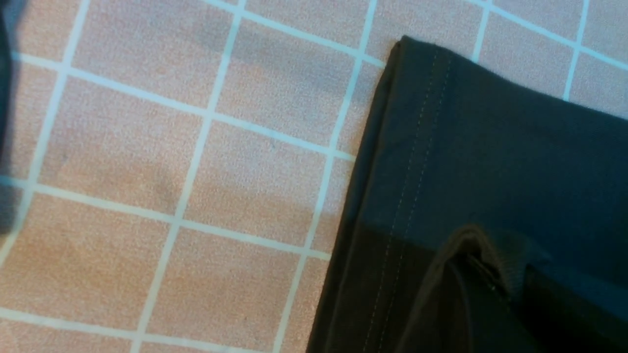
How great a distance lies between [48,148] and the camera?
0.469ft

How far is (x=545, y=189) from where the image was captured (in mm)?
188

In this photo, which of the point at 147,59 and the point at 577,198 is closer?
the point at 147,59

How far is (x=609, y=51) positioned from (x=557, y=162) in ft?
0.194

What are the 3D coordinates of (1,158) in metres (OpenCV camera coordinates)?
(-0.098, -0.007, 0.139)

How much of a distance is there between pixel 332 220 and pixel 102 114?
8.7 centimetres

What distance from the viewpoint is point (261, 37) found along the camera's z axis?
161 mm

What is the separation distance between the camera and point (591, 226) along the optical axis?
19.2 centimetres

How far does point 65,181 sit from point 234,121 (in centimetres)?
5.8

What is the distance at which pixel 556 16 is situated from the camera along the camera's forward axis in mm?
193

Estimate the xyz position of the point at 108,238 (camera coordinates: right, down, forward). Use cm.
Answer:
(-6.8, 1.9, 14.6)

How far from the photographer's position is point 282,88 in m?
0.162

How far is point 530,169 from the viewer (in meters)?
0.186

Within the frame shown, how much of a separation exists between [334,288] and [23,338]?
0.335 feet

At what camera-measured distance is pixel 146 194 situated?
15.0cm

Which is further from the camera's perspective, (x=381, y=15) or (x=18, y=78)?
(x=381, y=15)

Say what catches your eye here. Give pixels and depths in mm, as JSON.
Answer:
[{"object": "stitched hem", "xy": [410, 162], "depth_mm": 171}]
